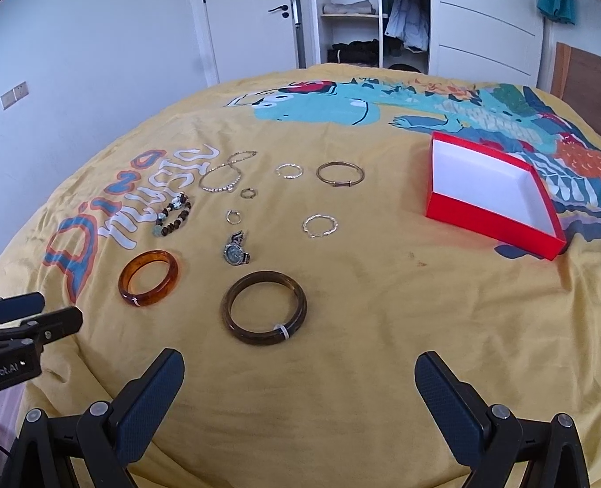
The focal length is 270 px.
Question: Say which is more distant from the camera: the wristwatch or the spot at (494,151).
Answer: The spot at (494,151).

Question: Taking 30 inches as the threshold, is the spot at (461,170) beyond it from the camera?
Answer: No.

